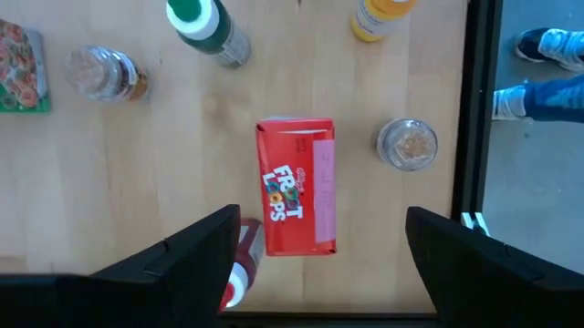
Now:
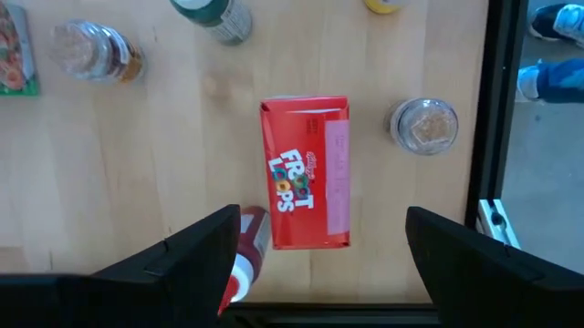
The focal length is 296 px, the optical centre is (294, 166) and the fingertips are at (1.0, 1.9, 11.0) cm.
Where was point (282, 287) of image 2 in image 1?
[275, 296]
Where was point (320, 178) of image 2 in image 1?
[309, 190]
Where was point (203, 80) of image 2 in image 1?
[203, 100]
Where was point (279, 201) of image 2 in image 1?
[272, 211]
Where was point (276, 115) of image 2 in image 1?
[270, 134]
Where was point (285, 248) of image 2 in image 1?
[277, 254]
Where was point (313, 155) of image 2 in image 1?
[302, 171]
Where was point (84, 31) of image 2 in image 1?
[97, 56]
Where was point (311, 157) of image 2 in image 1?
[301, 172]
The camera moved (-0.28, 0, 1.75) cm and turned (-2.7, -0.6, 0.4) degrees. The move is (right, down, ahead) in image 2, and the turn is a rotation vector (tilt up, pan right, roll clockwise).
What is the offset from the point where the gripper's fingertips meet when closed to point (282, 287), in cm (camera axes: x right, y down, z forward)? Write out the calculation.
Same point in image 1: (275, 296)
Lens distortion: small
Without the rotation = (275, 296) rotated by (2.7, 0.6, -0.4) degrees = (279, 280)
Shift in y = 280 - 287 = -7 px, too small to triangulate
Depth ~ 28.9 cm
Right of the camera = (x - centre x) * depth / focal length = (282 - 294) * 28.9 / 296 = -1.2 cm
Down from the camera = (y - centre y) * depth / focal length = (287 - 166) * 28.9 / 296 = 11.8 cm
Offset = (right, down, depth) - fingertips = (-1.2, 11.8, 28.9) - (1.0, 1.9, 11.0) = (-2.2, 9.9, 17.9) cm
Would closing now pinch that exact spot? no
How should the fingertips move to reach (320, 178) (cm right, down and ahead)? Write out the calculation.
Same point in image 1: (309, 190)
Lens distortion: small
Without the rotation = (309, 190) rotated by (2.7, 0.6, -0.4) degrees = (312, 176)
Shift in x = 312 - 320 = -8 px, too small to triangulate
Depth ~ 13.6 cm
Right of the camera = (x - centre x) * depth / focal length = (320 - 294) * 13.6 / 296 = 1.2 cm
Down from the camera = (y - centre y) * depth / focal length = (178 - 166) * 13.6 / 296 = 0.6 cm
Offset = (right, down, depth) - fingertips = (1.2, 0.6, 13.6) - (1.0, 1.9, 11.0) = (0.2, -1.3, 2.6) cm
Would closing now pinch that exact spot? no
